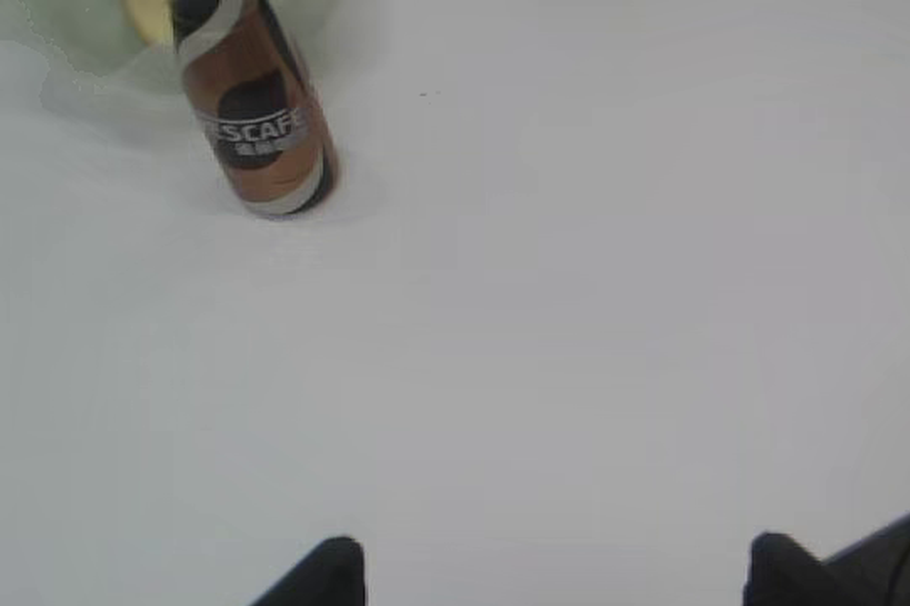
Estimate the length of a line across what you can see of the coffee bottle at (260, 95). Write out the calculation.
Physical size ≈ 5.3 cm
Edge pixels: (200, 123), (307, 74)
Apparent size = √((307 - 200)² + (123 - 74)²) = 118 px
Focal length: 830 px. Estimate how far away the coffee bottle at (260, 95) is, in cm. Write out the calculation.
Depth = focal length × physical size / apparent size = 830 × 5.3 / 118 = 37.3 cm
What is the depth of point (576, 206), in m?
0.43
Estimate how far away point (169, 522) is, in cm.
34.8
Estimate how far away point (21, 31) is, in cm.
43.8
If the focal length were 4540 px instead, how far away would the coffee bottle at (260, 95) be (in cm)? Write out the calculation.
Depth = focal length × physical size / apparent size = 4540 × 5.3 / 118 = 203.9 cm
